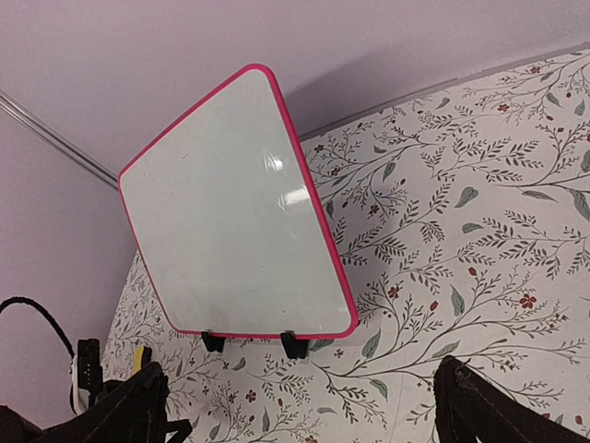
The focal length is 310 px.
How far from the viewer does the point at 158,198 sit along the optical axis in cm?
39.6

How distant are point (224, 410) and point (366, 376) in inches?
8.16

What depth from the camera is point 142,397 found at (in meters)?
0.076

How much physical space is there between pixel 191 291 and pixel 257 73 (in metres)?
0.295

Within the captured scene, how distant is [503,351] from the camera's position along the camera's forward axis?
213 millimetres

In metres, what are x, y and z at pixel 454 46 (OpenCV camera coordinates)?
(0.229, -0.252, 0.370)

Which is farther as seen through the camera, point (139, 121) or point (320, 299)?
point (139, 121)

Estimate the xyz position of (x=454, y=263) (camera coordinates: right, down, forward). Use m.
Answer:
(0.156, 0.043, 0.285)

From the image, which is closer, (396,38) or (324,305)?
(324,305)

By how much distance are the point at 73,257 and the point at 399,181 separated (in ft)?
2.689

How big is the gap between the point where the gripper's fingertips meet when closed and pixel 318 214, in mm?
187

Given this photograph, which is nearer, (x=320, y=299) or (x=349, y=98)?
(x=320, y=299)

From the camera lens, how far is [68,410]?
57.8 centimetres

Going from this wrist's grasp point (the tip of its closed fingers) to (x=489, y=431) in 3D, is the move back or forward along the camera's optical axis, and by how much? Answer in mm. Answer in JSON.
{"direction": "back", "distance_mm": 36}

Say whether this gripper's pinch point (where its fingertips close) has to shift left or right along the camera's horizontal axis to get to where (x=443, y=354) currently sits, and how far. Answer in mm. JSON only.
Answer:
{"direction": "right", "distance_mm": 132}

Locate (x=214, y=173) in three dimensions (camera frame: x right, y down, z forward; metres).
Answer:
(-0.088, -0.050, 0.326)

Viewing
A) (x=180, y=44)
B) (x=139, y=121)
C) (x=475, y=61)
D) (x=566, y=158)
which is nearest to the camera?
(x=566, y=158)

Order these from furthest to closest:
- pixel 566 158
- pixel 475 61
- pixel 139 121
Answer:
pixel 139 121 → pixel 475 61 → pixel 566 158

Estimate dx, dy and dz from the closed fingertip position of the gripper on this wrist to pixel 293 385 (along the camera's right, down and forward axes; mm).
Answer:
(-5, 134, 230)

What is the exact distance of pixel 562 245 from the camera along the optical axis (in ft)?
0.714

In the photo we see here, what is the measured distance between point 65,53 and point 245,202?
55.6cm

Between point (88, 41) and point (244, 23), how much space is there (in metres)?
0.323

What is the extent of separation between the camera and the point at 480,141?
1.079 ft

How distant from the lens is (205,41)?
1.440 ft

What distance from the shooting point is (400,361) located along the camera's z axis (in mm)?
269

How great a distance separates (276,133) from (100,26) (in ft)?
1.490

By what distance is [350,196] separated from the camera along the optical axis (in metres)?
0.421
